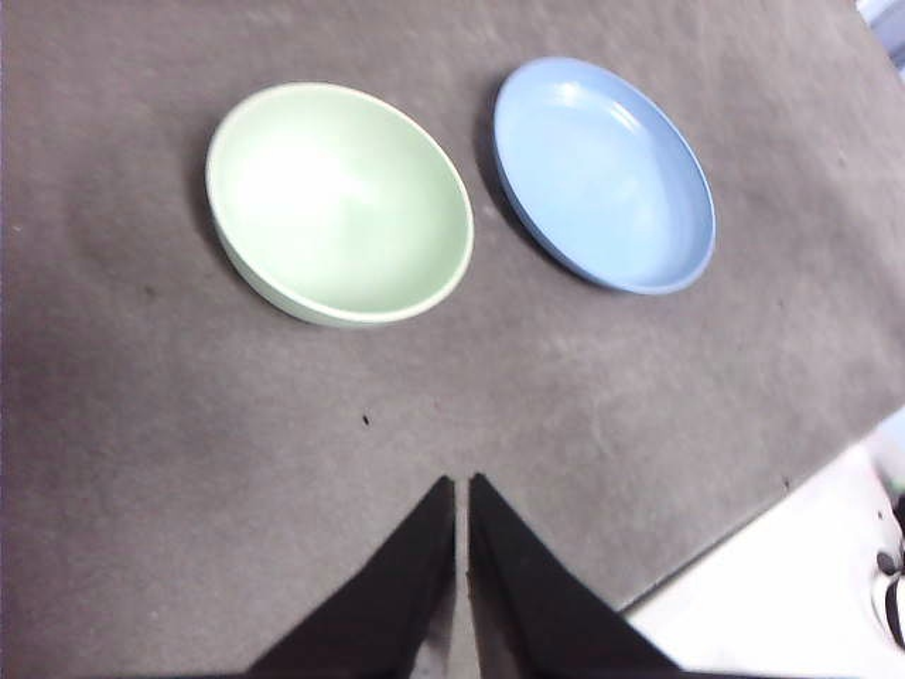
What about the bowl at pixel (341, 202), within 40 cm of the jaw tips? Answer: yep
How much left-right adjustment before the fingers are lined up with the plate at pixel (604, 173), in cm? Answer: right: 11.0 cm
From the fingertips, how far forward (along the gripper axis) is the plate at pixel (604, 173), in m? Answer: 0.416 m
